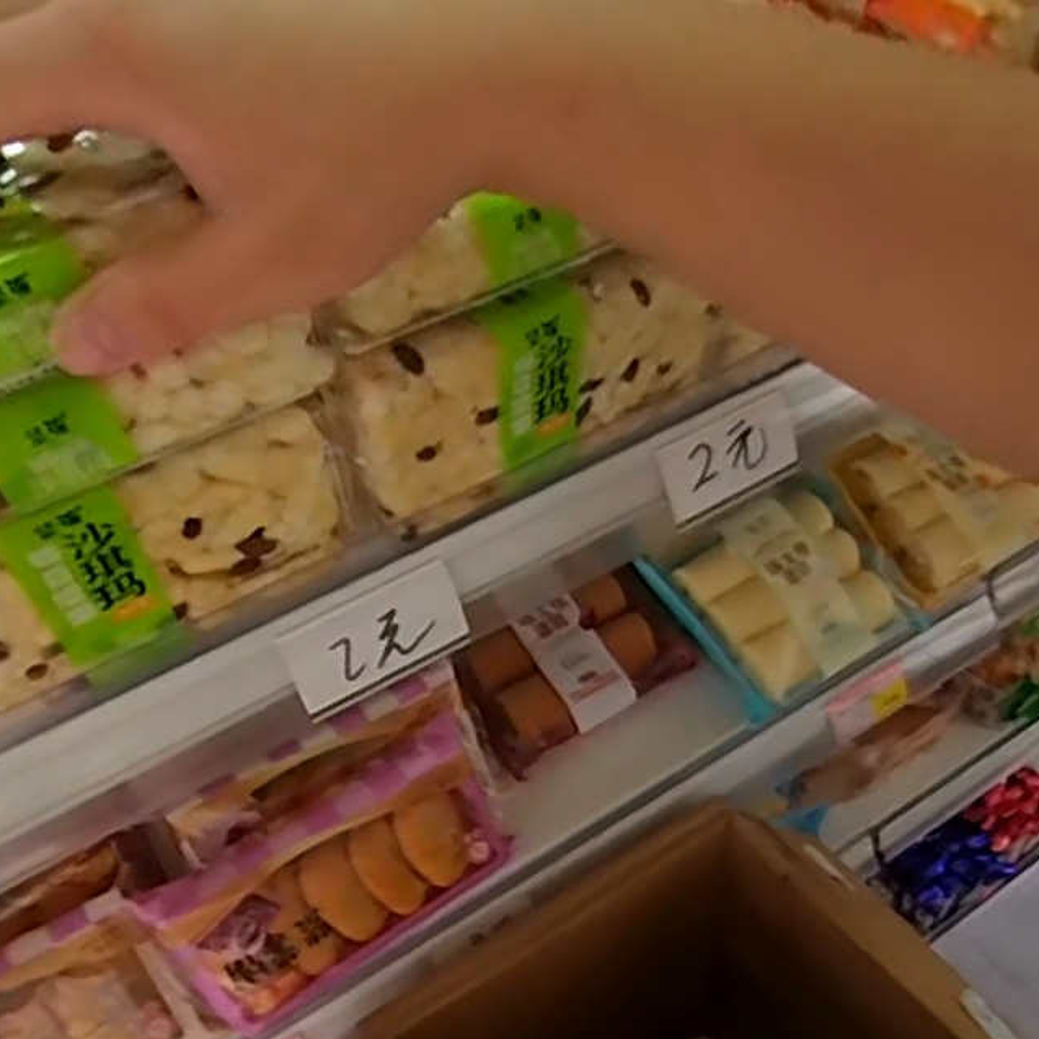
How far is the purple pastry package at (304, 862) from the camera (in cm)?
57.7
